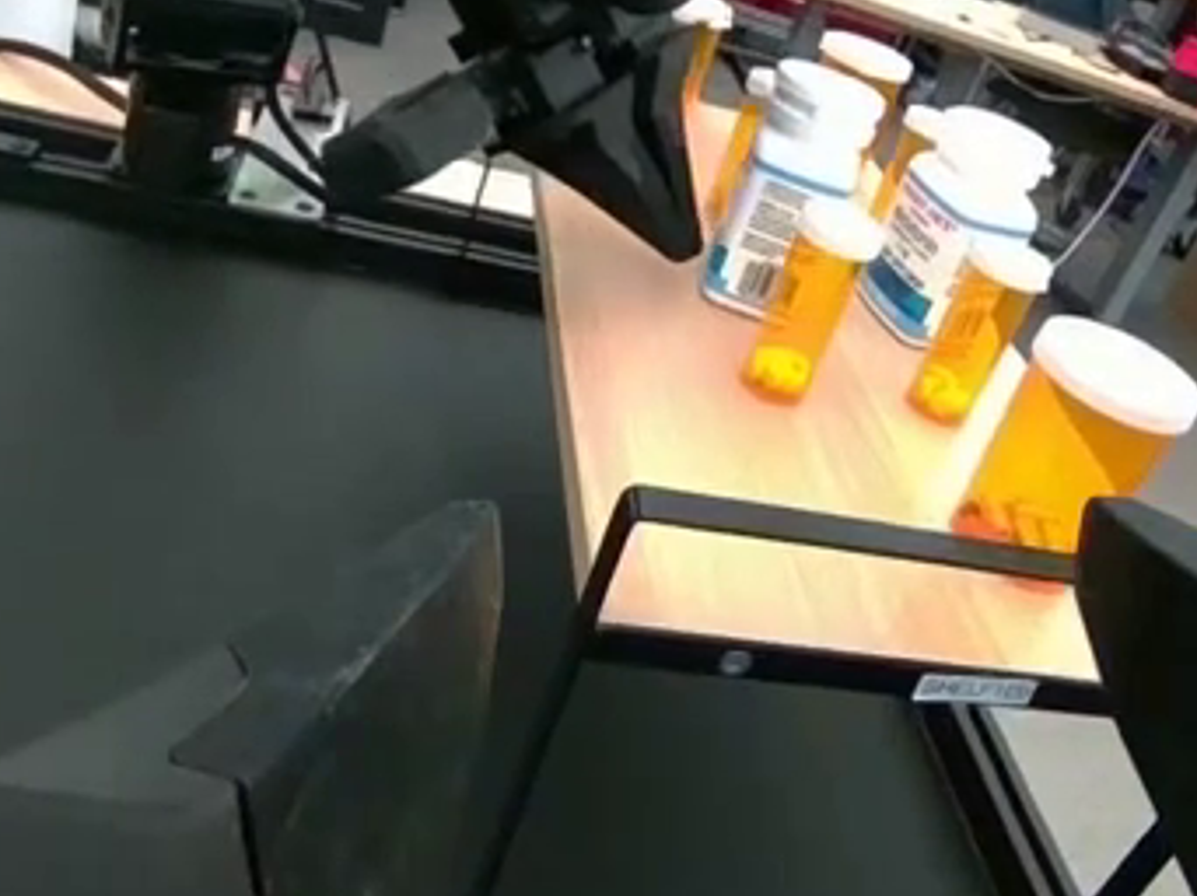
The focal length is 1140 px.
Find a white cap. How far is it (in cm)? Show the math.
Location: (1104, 365)
Edges: (1039, 330), (1194, 419)
Size in the image = sqrt((1194 - 1039)^2 + (419 - 330)^2) = 179 px
Actual size: about 4.5 cm
Depth = focal length * actual size / size in the image = 1140 * 4.5 / 179 = 28.7 cm
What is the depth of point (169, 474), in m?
0.454
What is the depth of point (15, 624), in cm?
37.3
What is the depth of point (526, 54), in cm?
35.3
